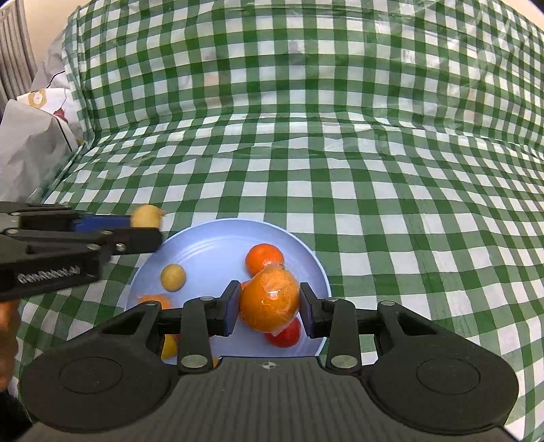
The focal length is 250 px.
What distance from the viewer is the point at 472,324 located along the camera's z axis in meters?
0.194

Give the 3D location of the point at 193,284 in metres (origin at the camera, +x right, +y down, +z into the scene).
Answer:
(-0.082, 0.060, 0.257)

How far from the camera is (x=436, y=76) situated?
400mm

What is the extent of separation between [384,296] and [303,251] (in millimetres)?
97

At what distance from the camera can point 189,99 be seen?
19.71 inches

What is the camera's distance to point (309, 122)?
45.6 centimetres

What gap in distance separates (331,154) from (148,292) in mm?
335

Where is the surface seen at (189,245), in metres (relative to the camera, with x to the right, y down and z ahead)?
(-0.092, 0.021, 0.279)

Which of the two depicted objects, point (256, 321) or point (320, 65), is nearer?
point (256, 321)

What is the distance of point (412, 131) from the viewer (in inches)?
16.42

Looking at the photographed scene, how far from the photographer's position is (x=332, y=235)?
0.298 m

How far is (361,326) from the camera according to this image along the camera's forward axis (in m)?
0.088

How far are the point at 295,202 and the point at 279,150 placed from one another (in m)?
0.125

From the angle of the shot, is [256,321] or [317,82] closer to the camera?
[256,321]

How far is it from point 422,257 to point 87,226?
332 mm

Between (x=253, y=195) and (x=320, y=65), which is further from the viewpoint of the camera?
(x=320, y=65)

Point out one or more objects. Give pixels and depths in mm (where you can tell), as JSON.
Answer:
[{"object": "orange fruit", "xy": [264, 258]}, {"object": "plastic-wrapped orange", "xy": [270, 301], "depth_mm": 124}, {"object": "red fruit", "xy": [286, 335]}]

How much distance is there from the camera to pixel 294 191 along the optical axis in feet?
1.127
